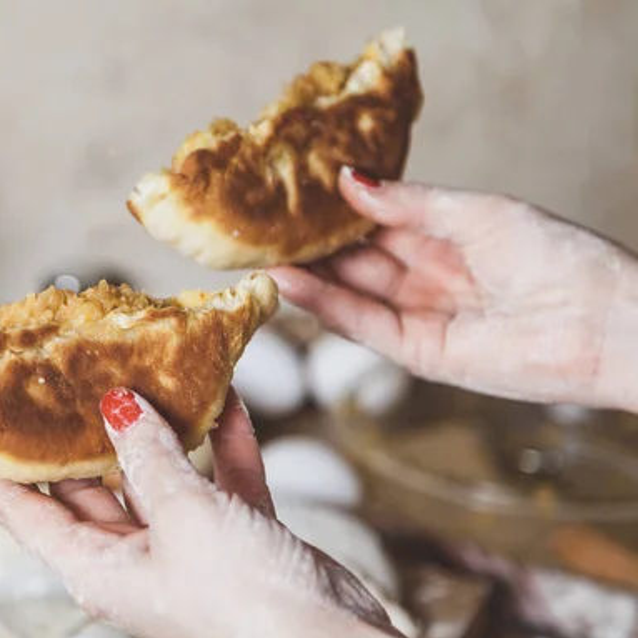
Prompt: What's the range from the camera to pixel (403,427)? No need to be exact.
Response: 91 cm

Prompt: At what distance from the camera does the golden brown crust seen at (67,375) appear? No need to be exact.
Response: 57 cm

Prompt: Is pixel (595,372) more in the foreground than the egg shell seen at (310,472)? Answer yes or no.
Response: yes

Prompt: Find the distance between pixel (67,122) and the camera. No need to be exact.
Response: 92 cm

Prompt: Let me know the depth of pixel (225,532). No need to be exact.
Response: 53 cm

